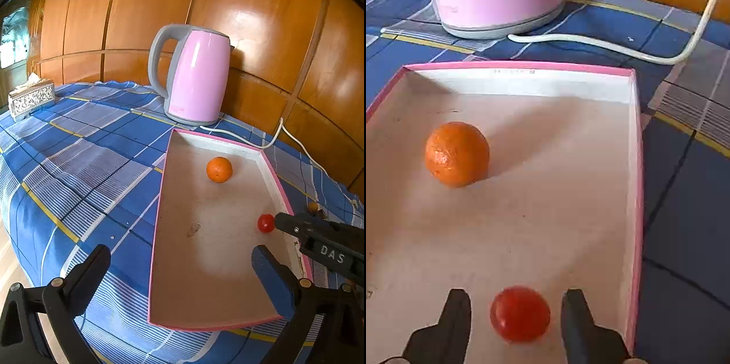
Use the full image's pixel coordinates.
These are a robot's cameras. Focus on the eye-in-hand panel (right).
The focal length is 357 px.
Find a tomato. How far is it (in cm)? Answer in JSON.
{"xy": [520, 314], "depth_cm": 14.4}
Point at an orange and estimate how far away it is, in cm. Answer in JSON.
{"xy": [457, 154], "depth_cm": 19.3}
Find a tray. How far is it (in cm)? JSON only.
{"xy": [633, 171], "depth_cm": 18.2}
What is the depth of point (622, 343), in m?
0.086
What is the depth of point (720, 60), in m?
0.275
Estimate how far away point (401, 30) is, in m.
0.381
